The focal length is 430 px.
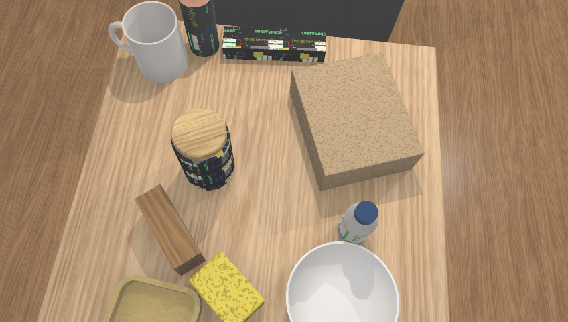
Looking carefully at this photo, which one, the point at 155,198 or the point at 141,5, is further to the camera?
the point at 141,5

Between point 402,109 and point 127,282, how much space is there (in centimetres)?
48.1

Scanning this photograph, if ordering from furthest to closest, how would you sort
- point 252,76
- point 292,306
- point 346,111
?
point 252,76 > point 346,111 > point 292,306

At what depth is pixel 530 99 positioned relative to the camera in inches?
59.49

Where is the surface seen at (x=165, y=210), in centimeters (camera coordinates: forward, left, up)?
(60.9, 16.6, -6.9)

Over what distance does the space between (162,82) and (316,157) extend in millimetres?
308

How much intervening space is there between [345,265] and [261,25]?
2.834ft

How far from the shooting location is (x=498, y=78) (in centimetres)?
154.0

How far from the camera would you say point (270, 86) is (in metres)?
0.765

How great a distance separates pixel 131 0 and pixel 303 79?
1.188 metres

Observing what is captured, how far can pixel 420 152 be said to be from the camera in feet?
2.135

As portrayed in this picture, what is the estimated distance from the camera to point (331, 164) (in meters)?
0.637

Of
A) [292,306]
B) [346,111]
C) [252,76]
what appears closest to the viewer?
[292,306]

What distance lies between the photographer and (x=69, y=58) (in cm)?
150.0

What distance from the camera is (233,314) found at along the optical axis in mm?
579

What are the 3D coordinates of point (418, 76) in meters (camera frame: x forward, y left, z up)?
(0.786, -0.244, 0.152)

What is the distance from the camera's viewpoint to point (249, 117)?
73.9 centimetres

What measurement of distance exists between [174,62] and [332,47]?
288mm

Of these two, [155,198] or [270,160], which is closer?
[155,198]

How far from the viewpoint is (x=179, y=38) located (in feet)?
2.300

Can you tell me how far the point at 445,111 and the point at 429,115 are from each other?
2.577 ft

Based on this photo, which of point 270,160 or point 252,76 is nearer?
point 270,160

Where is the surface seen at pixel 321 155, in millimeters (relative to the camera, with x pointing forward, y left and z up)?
(642, -55, 7)
